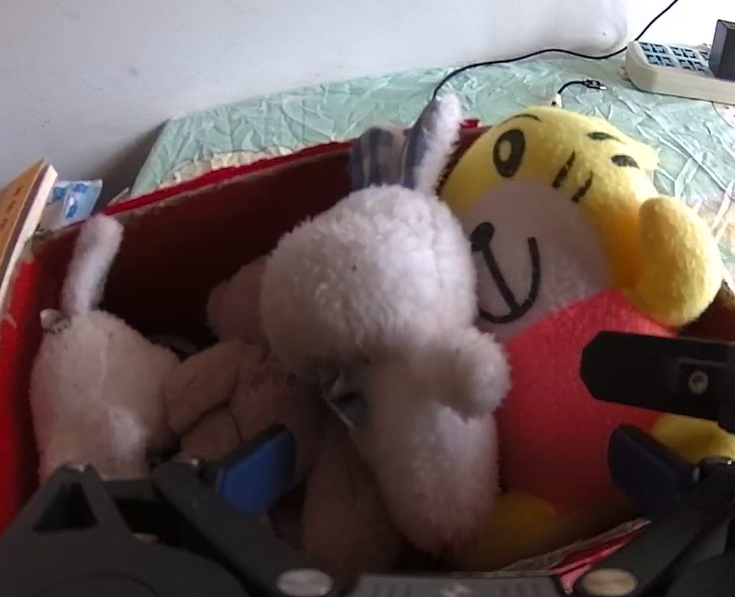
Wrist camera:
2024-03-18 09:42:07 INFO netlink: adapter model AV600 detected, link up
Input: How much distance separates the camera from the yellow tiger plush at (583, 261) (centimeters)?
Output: 16 cm
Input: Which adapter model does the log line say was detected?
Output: The log line says the AV600 adapter was detected.
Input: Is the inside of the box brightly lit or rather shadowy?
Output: Rather shadowy.
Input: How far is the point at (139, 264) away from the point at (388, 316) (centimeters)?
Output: 15 cm
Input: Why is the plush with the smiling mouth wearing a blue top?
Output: Its top is actually red.
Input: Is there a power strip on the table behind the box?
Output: Yes, at the upper right.
